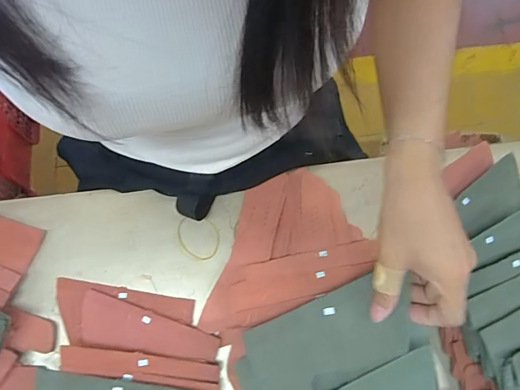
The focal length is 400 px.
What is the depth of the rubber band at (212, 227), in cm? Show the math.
Endpoints: (204, 219), (204, 260)
True size ≈ 4.6 cm
Size in pixels = 260 − 219 = 41 px
Distance from the camera = focal length × true size / size in pixels = 400 × 4.6 / 41 = 44.9 cm
